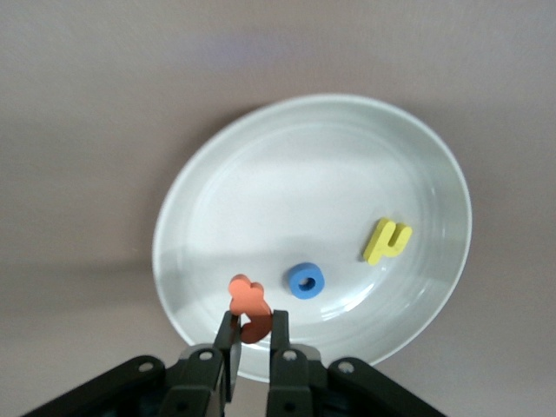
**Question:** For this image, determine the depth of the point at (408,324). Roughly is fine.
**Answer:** About 0.24 m from the camera.

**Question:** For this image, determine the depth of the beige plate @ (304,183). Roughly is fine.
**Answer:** About 0.21 m from the camera.

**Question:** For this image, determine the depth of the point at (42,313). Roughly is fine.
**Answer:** About 0.22 m from the camera.

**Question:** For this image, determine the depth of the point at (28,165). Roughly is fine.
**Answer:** About 0.19 m from the camera.

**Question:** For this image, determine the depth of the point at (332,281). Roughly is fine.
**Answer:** About 0.24 m from the camera.

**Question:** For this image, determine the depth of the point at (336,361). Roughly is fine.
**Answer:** About 0.11 m from the camera.

